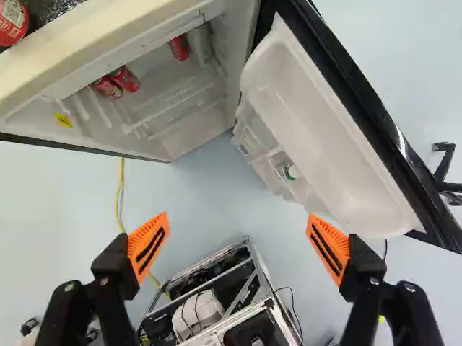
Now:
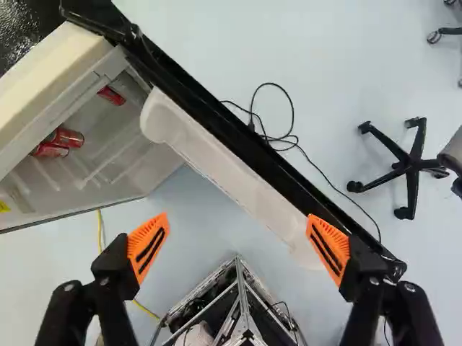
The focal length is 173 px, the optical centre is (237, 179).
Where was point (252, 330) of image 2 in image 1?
[273, 300]
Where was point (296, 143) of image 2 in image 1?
hidden
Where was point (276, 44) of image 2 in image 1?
hidden
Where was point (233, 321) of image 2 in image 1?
[250, 291]
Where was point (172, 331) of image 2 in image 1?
[172, 298]
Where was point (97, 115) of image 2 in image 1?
[157, 64]
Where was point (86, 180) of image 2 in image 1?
[131, 127]
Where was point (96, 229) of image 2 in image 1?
[115, 187]
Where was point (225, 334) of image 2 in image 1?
[242, 301]
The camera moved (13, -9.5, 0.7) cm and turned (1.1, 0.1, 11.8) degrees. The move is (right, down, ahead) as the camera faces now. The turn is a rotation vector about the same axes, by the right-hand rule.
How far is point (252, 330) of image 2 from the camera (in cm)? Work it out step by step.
In image 1: (273, 300)
Lens distortion: small
Corrected for the turn = (273, 300) rotated by (-1.1, -0.1, -11.8) degrees = (298, 295)
Shift in x = 298 - 252 = 46 px
Pixels from centre = 298 - 237 = 61 px
Depth = (focal length × move right - pixels from centre × move ahead) / shift = (173 × 13 - 61 × 0.7) / 46 = (2249 - 42.7) / 46 = 2206.3 / 46 = 48.0 cm
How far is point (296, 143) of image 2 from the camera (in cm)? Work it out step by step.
In image 1: hidden, so can't triangulate
Depth by eye ≈ 105.8 cm
